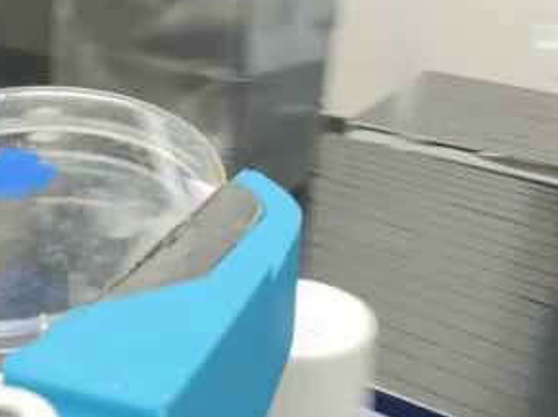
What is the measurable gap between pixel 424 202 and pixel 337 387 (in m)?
0.243

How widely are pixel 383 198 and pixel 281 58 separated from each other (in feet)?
0.370

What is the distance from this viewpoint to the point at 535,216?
455 mm

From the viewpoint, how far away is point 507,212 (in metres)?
0.458

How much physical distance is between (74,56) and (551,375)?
0.793 ft

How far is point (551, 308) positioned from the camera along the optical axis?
14.06 inches

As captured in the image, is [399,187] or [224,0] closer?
[224,0]

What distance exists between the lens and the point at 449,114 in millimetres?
654

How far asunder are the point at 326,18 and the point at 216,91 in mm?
96

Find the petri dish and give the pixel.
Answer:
(2, 233)

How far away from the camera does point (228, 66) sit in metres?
0.349

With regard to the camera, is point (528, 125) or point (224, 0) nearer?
point (224, 0)

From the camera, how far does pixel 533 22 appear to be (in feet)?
3.419

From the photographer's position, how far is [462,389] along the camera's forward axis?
0.969 ft

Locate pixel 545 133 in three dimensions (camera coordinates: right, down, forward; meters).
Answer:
(0.196, -0.056, 0.622)

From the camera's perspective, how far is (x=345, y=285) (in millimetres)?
357

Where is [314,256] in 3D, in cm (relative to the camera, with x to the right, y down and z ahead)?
(1.6, 2.1, 38.0)
